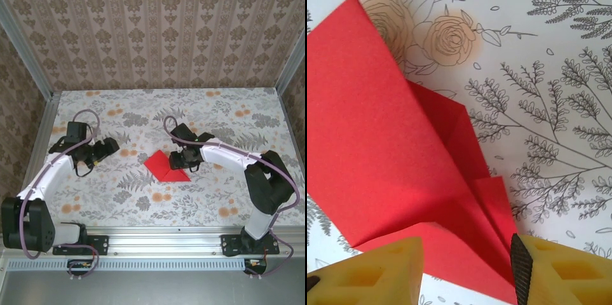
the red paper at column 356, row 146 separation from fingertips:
3.0 inches.
